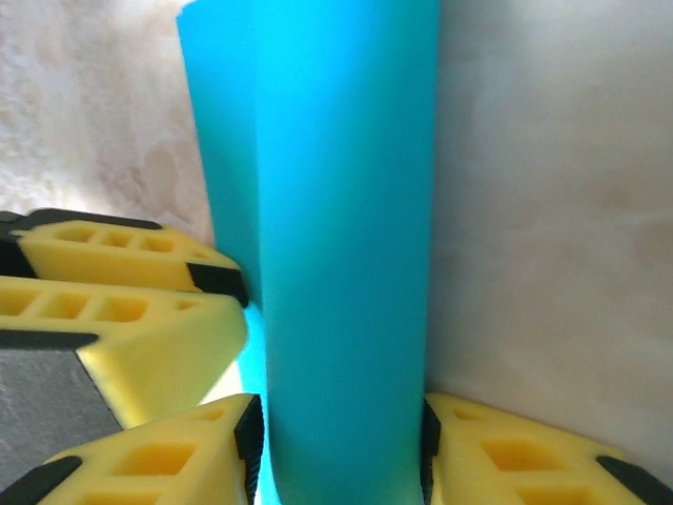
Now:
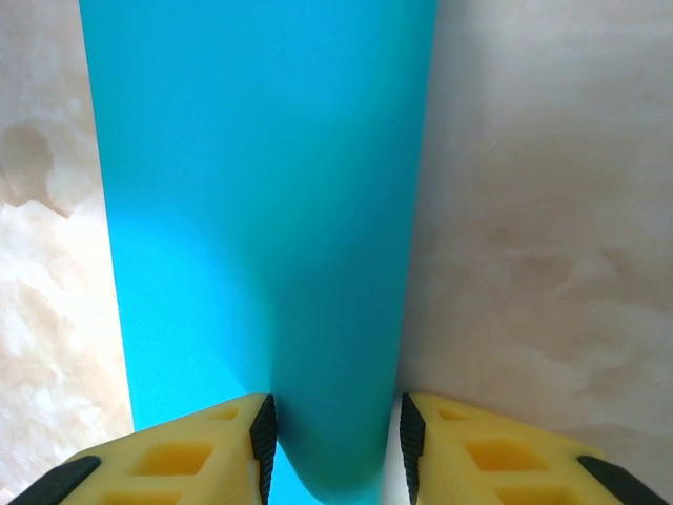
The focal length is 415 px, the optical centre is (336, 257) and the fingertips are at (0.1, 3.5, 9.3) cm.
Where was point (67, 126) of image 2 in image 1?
[187, 143]
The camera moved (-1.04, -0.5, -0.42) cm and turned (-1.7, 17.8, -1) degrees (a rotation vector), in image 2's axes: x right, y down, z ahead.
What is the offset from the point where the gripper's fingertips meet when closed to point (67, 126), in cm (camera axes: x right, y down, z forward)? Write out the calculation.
Match in image 1: (187, 143)
Lens distortion: small
Without the rotation = (187, 143) rotated by (1.7, -17.8, 1) degrees = (17, 102)
Shift in x = 17 - 67 = -50 px
Pixels from centre = 17 - 336 = -319 px
Depth = (focal length × move right - pixels from centre × move ahead) / shift = (415 × (-1.04) - (-319) × (-0.42)) / (-50) = (-431.6 - 133.98) / (-50) = -565.58 / (-50) = 11.3 cm
Right of the camera = (x - centre x) × depth / focal length = (67 - 336) × 11.3 / 415 = -7.3 cm
Down from the camera = (y - centre y) × depth / focal length = (126 - 257) × 11.3 / 415 = -3.6 cm
Offset = (right, down, depth) - fingertips = (-7.3, -3.6, 11.3) - (0.1, 3.5, 9.3) = (-7.4, -7.1, 2.0) cm
Would the fingertips close on that exact spot? no
